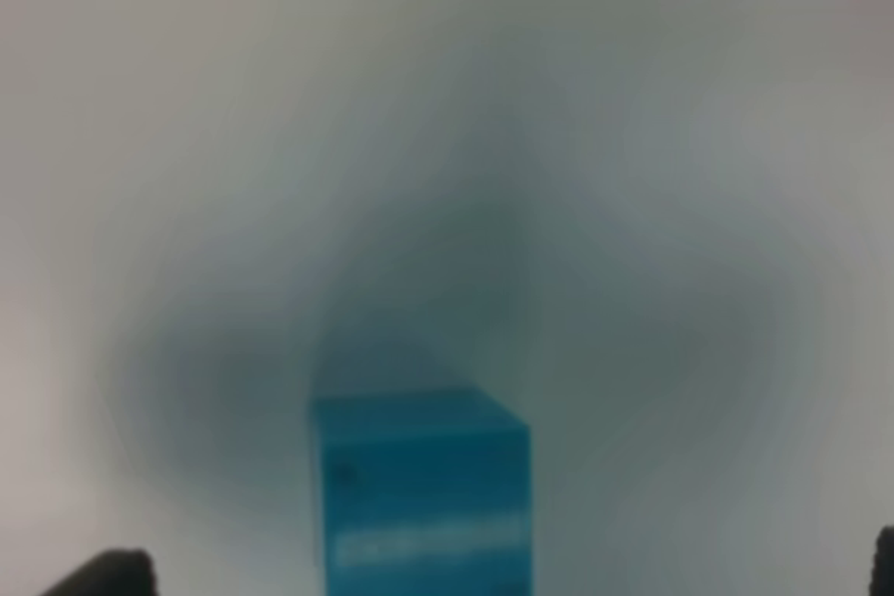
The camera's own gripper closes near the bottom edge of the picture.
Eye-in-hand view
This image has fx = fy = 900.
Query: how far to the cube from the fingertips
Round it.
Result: 4 cm.
